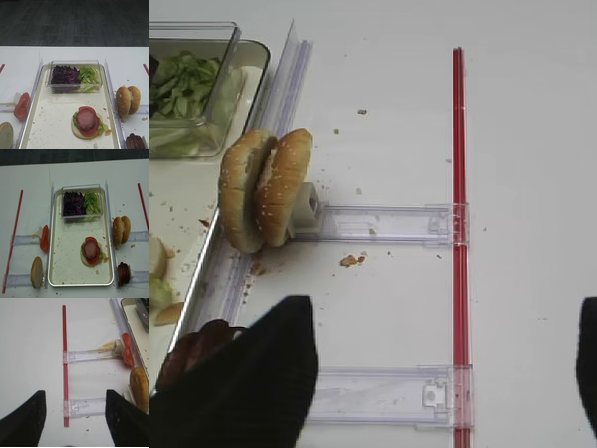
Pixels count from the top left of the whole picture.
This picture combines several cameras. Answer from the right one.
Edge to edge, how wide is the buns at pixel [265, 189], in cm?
2.5 cm
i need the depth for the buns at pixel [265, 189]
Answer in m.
0.336 m
